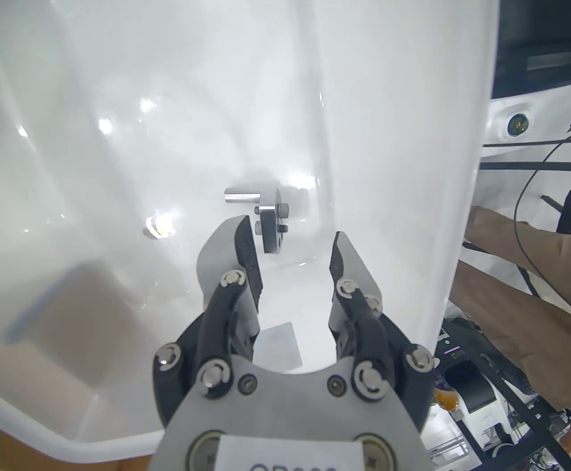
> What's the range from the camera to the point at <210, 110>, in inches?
4.8
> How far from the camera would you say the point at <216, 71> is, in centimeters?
11.5
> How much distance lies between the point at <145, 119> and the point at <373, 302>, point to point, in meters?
0.152
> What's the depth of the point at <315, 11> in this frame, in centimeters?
11.0
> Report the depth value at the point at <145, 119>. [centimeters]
11.8
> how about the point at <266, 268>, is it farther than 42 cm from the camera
No.
